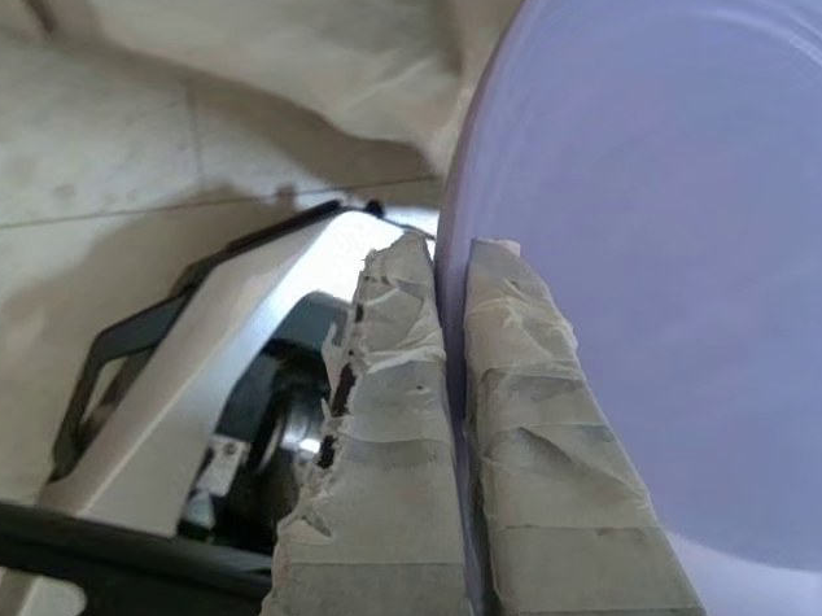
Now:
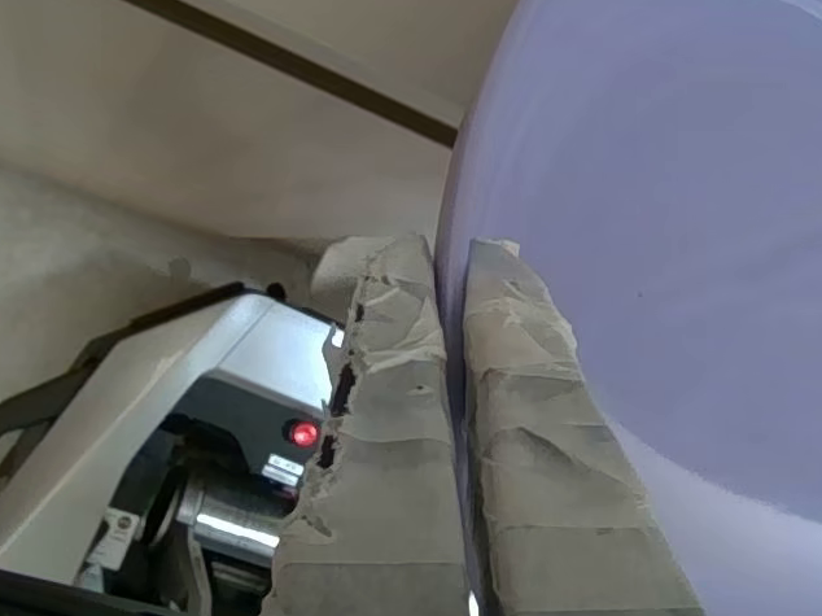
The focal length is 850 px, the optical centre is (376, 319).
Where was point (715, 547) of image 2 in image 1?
out of view
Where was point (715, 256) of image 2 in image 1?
out of view
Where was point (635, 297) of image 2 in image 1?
out of view
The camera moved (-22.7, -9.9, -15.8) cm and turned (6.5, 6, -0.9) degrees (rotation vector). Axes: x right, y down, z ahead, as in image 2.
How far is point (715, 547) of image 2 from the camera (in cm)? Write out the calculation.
In image 1: out of view, so can't triangulate
Depth by eye ≈ 18.3 cm
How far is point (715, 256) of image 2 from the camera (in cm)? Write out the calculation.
In image 1: out of view, so can't triangulate
Depth by eye ≈ 18.2 cm
